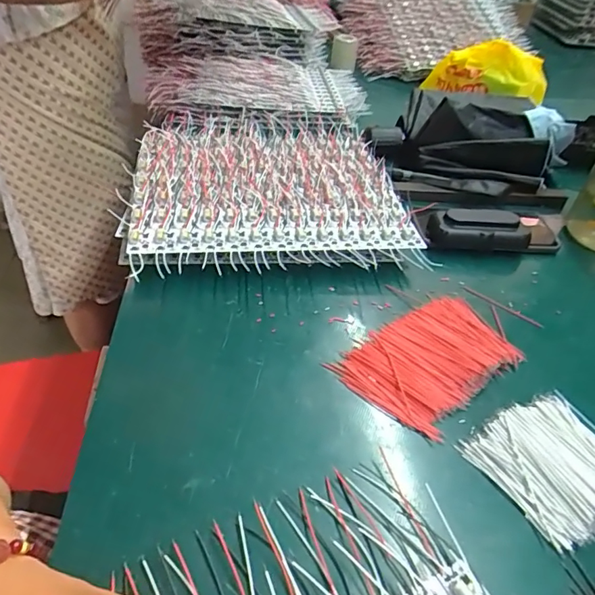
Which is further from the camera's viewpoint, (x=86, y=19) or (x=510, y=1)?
(x=510, y=1)

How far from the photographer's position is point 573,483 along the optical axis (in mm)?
312

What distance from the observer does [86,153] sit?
721 millimetres

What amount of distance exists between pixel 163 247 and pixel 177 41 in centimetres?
56.8

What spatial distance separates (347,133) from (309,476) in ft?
1.596

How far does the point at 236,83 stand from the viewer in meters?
0.750

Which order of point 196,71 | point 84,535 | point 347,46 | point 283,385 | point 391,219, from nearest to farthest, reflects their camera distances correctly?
point 84,535 < point 283,385 < point 391,219 < point 196,71 < point 347,46

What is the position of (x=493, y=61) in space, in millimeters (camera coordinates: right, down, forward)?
(298, -360, 719)

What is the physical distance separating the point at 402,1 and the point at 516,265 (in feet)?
2.254

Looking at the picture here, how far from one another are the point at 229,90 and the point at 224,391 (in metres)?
0.530

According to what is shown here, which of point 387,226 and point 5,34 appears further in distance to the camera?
point 5,34

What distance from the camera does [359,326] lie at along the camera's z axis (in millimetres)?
419

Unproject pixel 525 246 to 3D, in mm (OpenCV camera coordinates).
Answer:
(250, -56, 517)

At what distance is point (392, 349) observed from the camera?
0.396 metres

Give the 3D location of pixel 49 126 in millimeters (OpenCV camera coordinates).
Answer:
(-357, -247, 680)

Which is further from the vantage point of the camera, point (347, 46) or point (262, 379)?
point (347, 46)

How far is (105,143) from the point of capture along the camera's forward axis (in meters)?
0.742

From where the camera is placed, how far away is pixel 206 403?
349 mm

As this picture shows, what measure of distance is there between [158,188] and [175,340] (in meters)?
0.193

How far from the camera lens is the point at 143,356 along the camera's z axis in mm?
375

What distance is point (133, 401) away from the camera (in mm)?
343

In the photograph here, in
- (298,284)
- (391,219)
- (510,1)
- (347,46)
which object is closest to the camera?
(298,284)

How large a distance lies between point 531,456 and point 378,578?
0.138 m
